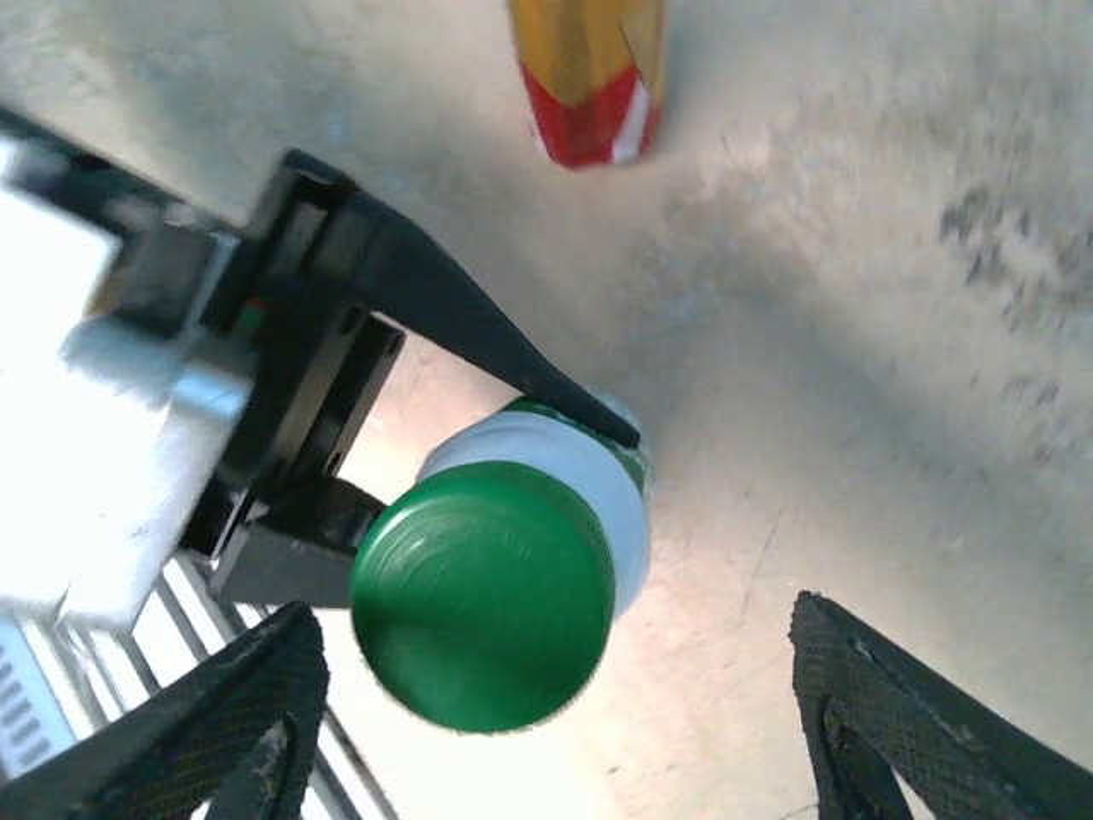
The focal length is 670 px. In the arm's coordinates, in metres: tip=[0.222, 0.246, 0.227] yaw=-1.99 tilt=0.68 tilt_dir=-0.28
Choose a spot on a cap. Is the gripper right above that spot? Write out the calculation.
Cap: at (482, 595)
Where the gripper would land: (557, 634)
Gap right in the picture ≈ -0.010 m
Gap up in the picture ≈ 0.006 m
Picture right, in the arm's axes = (cos(yaw), sin(yaw)) = (cos(-1.99), sin(-1.99)) = (-0.407, -0.913)
Picture up, in the arm's axes = (-sin(yaw), cos(yaw)) = (0.913, -0.407)
Move = gap right × picture right + gap up × picture up = -0.010 × (-0.407, -0.913) + 0.006 × (0.913, -0.407) = (0.010, 0.007) m
New position = tip + move = (0.222, 0.246) + (0.010, 0.007) = (0.232, 0.253) m
Distance to move = √(0.010² + 0.007²) = 0.012 m
Lined up (within 0.02 m)? 0.012 < 0.02, so yes
